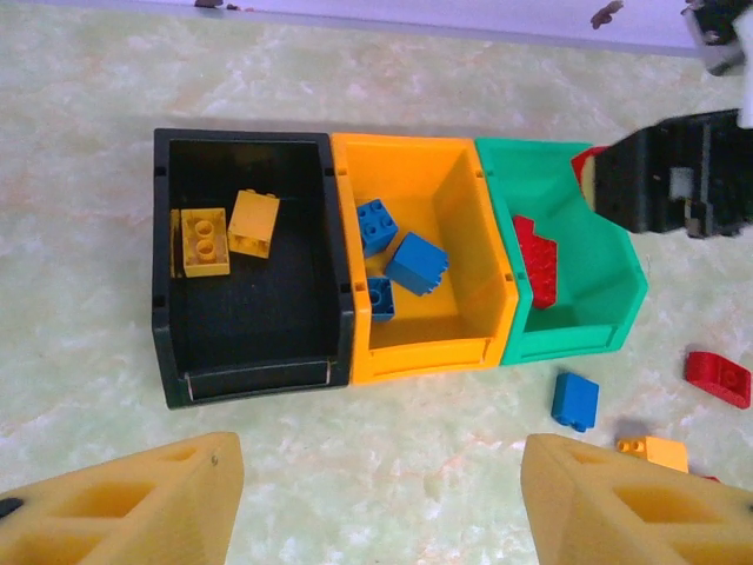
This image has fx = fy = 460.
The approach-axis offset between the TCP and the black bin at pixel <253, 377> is sixteen centimetres.
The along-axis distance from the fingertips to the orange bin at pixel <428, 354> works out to twenty centimetres.
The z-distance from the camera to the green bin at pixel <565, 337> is thirty-seven centimetres.
